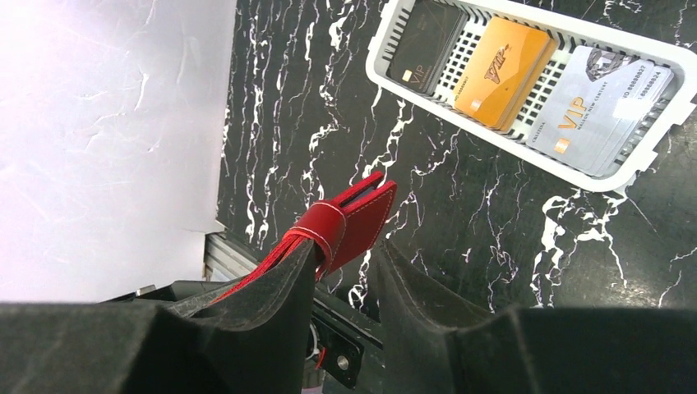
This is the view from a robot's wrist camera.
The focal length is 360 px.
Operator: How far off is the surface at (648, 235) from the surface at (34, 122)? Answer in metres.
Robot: 0.703 metres.
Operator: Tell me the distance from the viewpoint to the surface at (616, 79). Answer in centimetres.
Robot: 26.7 centimetres.
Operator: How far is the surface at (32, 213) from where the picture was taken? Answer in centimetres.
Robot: 50.3 centimetres.
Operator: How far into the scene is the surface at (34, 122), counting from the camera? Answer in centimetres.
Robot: 47.6 centimetres.
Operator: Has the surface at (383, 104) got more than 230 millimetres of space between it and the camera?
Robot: Yep.
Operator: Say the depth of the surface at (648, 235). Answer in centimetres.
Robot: 27.9 centimetres.
